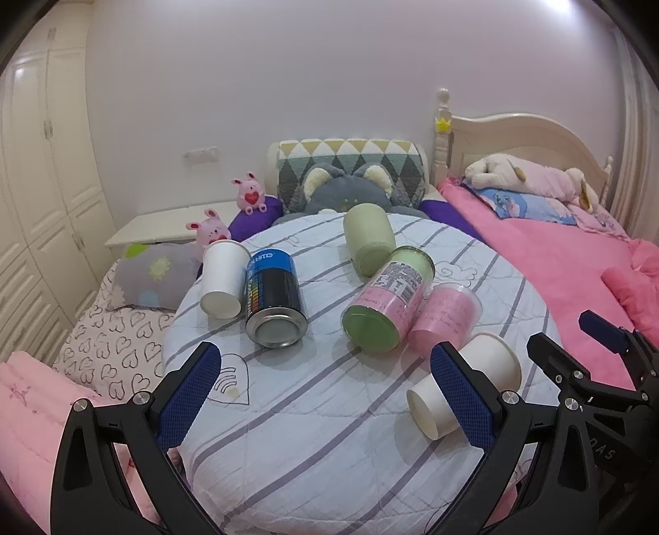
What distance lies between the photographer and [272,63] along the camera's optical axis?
895 mm

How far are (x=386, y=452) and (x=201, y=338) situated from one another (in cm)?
23.6

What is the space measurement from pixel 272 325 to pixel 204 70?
54.25 inches

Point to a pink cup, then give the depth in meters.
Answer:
(447, 319), 0.219 meters

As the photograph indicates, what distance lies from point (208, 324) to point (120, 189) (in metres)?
1.722

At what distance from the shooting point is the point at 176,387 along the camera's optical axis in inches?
2.84

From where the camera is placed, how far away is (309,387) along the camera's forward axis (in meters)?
0.224

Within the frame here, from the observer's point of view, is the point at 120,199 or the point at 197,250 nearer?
the point at 197,250

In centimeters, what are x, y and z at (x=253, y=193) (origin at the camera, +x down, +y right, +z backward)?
(-29.3, -26.9, -91.2)

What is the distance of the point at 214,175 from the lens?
1.259 meters

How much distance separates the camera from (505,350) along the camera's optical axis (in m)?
0.162

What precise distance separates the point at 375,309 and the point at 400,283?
4.7 cm

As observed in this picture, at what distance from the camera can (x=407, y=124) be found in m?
1.058

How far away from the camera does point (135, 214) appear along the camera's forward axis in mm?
1390

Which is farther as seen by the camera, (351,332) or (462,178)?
(462,178)

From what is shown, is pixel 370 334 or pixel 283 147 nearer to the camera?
pixel 370 334

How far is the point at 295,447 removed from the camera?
174 mm

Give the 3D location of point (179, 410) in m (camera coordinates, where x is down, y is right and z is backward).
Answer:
(0.049, -0.051, -0.069)

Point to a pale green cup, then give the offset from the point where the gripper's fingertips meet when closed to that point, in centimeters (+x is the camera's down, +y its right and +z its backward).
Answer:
[369, 239], offset (-7.7, 6.2, -21.2)
